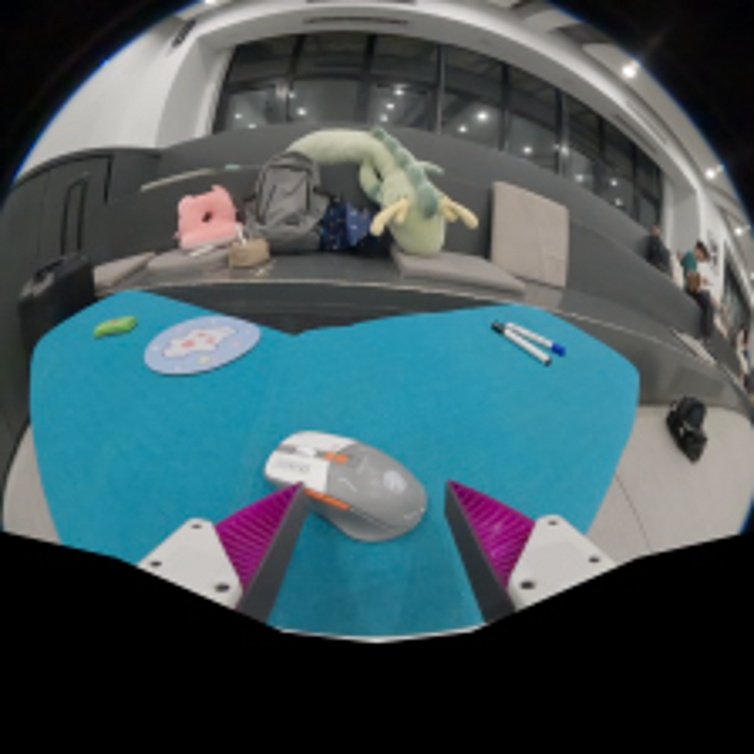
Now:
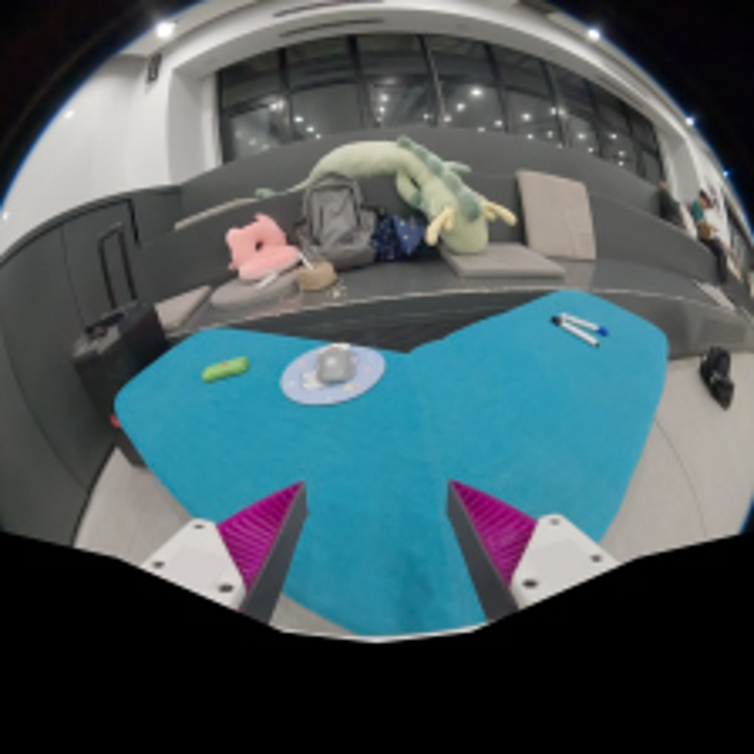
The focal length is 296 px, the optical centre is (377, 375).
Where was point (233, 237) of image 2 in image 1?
[185, 205]
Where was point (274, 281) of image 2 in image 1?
[208, 252]
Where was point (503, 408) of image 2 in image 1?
[384, 417]
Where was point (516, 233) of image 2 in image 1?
[480, 245]
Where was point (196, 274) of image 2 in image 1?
[148, 239]
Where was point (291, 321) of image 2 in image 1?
[205, 293]
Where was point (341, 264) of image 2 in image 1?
[280, 246]
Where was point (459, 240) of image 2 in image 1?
[410, 238]
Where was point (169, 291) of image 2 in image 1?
[120, 252]
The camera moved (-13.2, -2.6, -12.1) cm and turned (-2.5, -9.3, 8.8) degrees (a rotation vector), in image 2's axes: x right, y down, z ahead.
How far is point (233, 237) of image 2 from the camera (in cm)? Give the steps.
In image 1: (185, 205)
Lens distortion: too large to triangulate
Estimated depth ≈ 109.4 cm
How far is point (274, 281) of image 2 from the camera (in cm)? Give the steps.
In image 1: (208, 252)
Lens distortion: too large to triangulate
Estimated depth ≈ 107.2 cm
